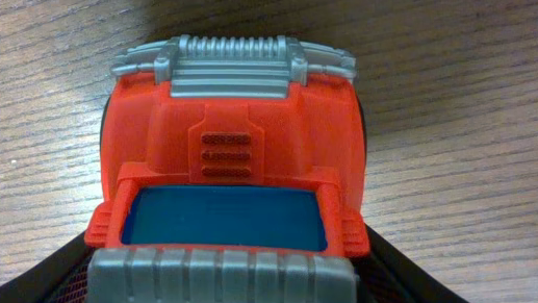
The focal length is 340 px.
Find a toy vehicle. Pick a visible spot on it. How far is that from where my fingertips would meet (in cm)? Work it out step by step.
Where the fingertips would meet: pixel (230, 241), depth ≈ 9.5 cm
Toy vehicle: pixel (228, 227), depth ≈ 6.5 cm
Ahead = object depth - fingertip depth = 6.5 - 9.5 = -3.0 cm
Right of the fingertips ≈ 0.0 cm
Down from the fingertips ≈ -1.4 cm
Total distance = √(ahead² + right² + down²) = √((-3.0)² + 0.0² + (-1.4)²) = 3.3 cm
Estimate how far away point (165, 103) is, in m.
0.070
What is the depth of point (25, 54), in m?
0.102
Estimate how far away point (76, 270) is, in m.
0.066
